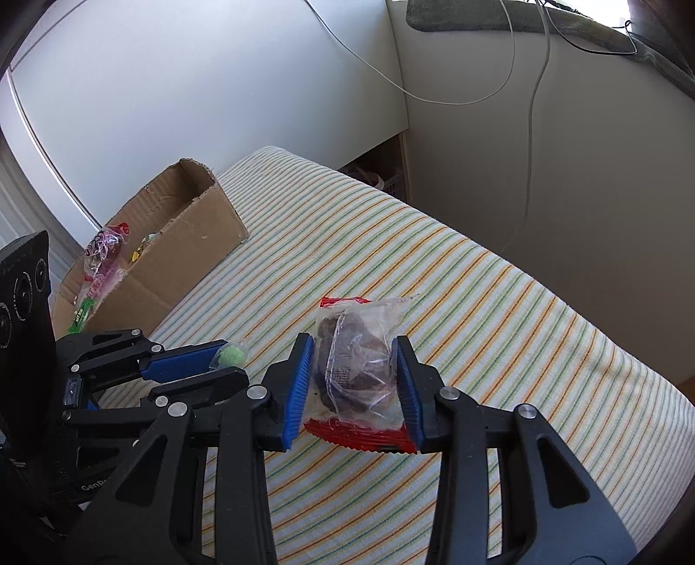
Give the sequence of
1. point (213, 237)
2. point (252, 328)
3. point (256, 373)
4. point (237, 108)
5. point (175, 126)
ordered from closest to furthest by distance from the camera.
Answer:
1. point (256, 373)
2. point (252, 328)
3. point (213, 237)
4. point (175, 126)
5. point (237, 108)

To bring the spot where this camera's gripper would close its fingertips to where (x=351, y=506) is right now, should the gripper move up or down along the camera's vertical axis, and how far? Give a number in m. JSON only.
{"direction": "down", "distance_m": 0.079}

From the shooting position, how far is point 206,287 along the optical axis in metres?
0.204

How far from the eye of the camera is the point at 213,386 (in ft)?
0.351

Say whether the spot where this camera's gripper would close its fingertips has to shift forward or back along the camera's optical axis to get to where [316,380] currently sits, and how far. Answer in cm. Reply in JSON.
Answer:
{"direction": "back", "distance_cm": 2.2}

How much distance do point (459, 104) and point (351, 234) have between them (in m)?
0.400

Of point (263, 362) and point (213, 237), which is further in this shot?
point (213, 237)

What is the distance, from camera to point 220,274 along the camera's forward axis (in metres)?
0.209

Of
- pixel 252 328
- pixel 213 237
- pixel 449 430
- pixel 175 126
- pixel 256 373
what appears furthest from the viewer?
pixel 175 126

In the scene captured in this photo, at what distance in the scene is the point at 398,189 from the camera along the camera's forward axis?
2.254 ft

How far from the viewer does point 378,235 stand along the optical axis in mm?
193

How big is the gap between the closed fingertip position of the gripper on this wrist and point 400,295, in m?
0.050

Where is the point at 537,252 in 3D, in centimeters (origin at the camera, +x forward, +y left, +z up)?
(44.8, -38.5, 4.8)

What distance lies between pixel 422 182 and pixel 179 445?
2.242 ft

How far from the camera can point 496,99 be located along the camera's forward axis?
32.1 cm

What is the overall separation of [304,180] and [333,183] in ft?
0.114

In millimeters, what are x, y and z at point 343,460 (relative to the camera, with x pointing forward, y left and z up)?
(113, 3, -93)

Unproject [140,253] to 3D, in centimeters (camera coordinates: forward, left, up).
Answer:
(25.2, 25.3, 2.8)

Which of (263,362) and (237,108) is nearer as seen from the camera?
(263,362)

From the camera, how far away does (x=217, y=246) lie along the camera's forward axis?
206 millimetres

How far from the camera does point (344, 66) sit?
0.360 metres

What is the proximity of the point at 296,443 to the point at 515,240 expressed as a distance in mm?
549

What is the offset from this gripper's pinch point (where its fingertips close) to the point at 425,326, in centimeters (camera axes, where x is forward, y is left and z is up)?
(1.7, -4.3, 0.8)

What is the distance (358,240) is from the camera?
194 mm

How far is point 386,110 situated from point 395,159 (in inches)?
6.62

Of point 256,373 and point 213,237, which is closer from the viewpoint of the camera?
point 256,373

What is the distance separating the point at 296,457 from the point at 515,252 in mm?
567
